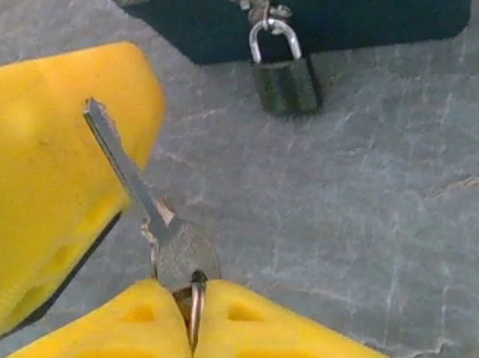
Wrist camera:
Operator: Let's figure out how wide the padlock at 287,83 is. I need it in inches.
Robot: 1.2 in
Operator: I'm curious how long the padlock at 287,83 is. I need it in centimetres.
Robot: 5.3 cm
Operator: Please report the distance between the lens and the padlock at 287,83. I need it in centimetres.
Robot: 29.8 cm
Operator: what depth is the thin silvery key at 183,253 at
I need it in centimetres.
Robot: 10.5 cm
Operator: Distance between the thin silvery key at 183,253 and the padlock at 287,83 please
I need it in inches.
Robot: 8.0 in
